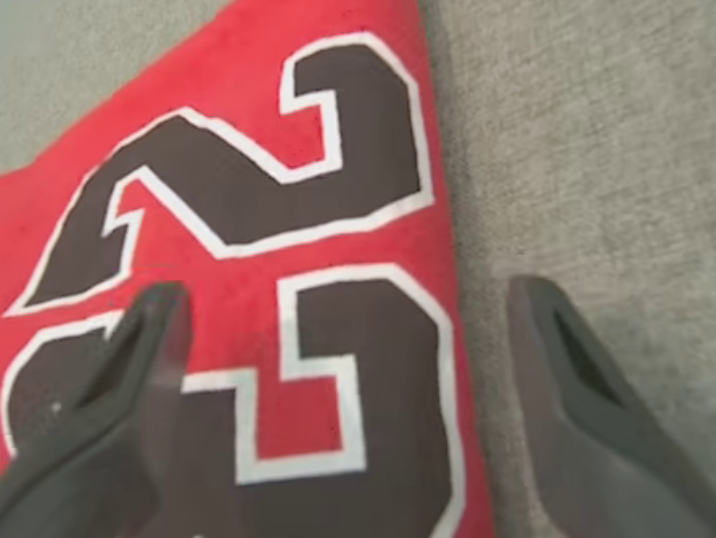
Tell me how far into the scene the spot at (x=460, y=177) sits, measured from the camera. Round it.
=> It's about 0.14 metres away.
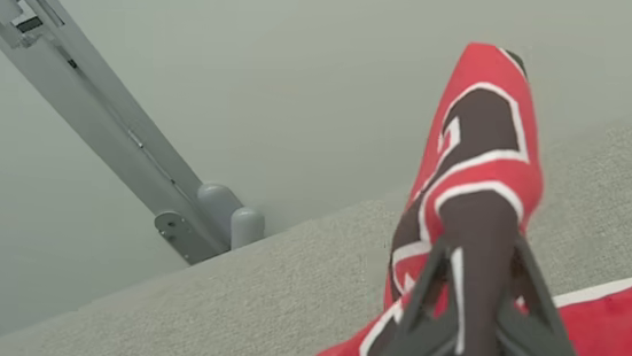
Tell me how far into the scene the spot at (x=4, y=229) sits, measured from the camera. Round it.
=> It's about 0.78 metres away.
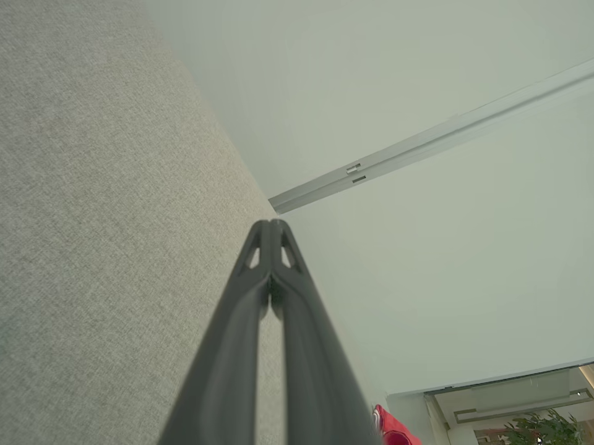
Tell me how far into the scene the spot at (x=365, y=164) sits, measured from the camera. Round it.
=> It's about 0.78 metres away.
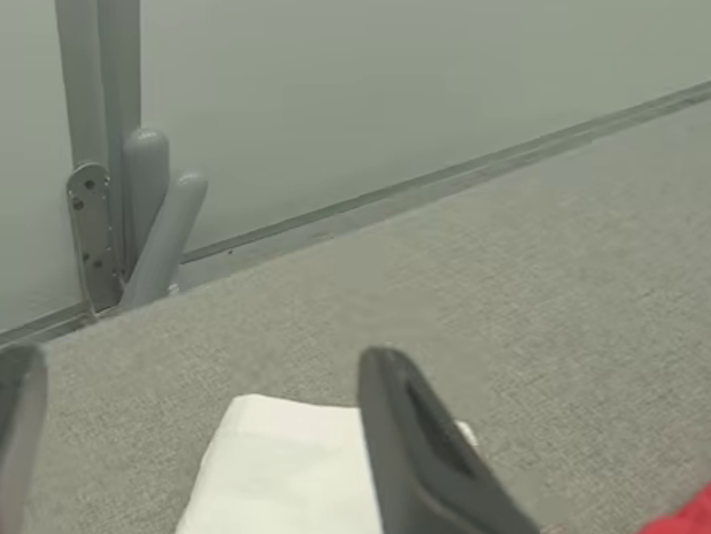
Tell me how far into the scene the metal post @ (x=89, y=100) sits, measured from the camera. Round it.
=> It's about 0.57 metres away.
